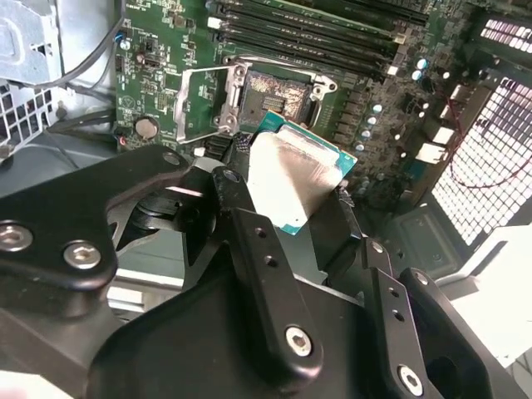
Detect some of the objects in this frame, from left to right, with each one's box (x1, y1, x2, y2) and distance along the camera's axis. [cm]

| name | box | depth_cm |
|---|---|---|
| black cable | [27, 0, 126, 90] | 23.7 |
| black cable | [47, 110, 116, 133] | 32.4 |
| black cable | [52, 129, 116, 144] | 34.3 |
| black cable | [64, 83, 114, 103] | 31.7 |
| green computer motherboard | [116, 0, 474, 203] | 28.8 |
| black RAM module slot | [219, 32, 384, 81] | 27.4 |
| black RAM module slot | [221, 0, 393, 45] | 26.4 |
| black RAM module slot | [224, 8, 397, 59] | 27.1 |
| black RAM module slot | [229, 20, 392, 65] | 26.7 |
| black RAM module slot | [241, 0, 394, 31] | 26.1 |

